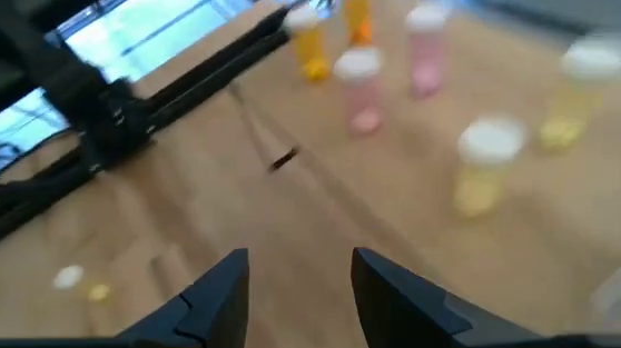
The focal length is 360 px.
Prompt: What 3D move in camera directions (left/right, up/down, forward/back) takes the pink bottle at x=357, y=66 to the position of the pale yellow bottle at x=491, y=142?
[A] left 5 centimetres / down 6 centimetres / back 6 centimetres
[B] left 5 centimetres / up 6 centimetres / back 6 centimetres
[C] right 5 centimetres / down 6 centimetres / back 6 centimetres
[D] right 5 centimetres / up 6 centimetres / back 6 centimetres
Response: [C]

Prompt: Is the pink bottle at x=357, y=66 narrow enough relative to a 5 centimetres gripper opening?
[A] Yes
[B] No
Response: [A]

